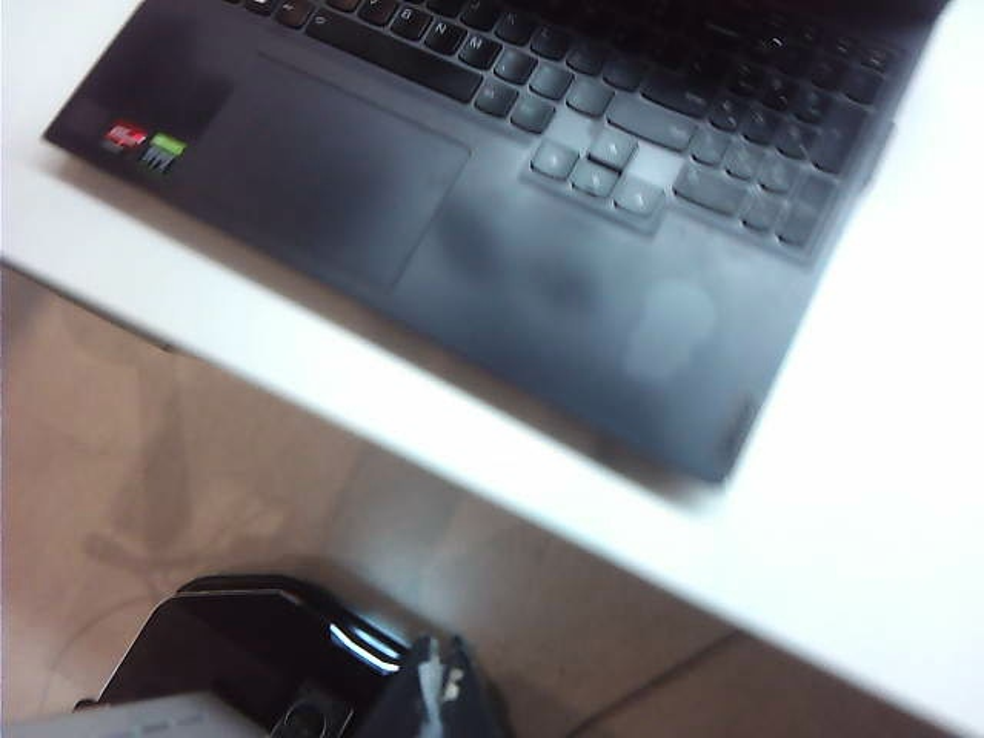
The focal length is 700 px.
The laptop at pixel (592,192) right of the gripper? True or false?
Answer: true
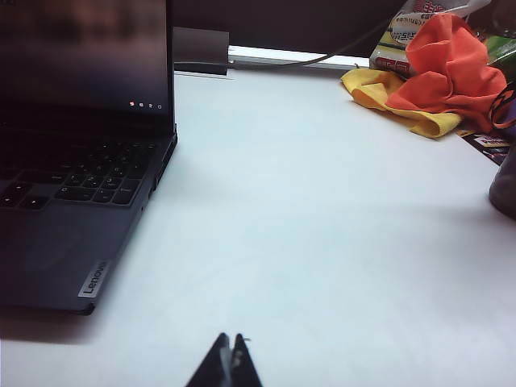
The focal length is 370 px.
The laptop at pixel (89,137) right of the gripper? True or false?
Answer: false
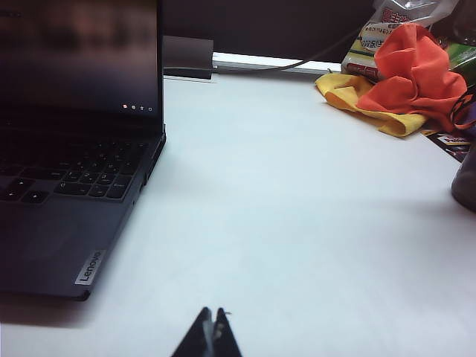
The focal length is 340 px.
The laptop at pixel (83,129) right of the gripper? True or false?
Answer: false
